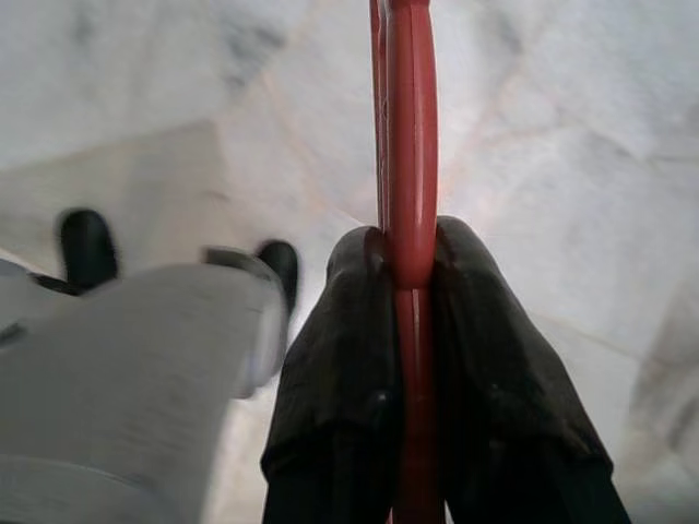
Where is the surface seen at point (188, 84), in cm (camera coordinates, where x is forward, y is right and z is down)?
(58.1, -21.2, -22.6)

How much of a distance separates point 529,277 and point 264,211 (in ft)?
1.303

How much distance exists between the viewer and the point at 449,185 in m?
0.626

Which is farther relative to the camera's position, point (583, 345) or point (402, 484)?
point (583, 345)

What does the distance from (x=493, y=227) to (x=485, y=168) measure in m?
0.085

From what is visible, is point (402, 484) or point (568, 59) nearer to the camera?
point (402, 484)

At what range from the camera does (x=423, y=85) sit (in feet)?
0.238

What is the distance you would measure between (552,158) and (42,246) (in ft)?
2.366

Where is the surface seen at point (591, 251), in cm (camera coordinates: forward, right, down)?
(65.4, 36.1, -0.7)

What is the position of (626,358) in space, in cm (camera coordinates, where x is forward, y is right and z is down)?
(68.5, 43.3, 16.0)

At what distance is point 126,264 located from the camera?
0.613 m

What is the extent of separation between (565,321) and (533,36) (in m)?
0.414

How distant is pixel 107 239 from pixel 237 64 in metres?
0.295

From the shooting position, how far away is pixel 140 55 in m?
0.573

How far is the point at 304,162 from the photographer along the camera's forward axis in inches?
23.85

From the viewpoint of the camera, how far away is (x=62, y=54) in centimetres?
56.6

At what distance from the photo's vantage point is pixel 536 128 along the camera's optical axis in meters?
0.624

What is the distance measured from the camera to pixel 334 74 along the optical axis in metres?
0.593

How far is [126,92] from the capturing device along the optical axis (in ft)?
1.892

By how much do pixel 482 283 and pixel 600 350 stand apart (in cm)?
72.4
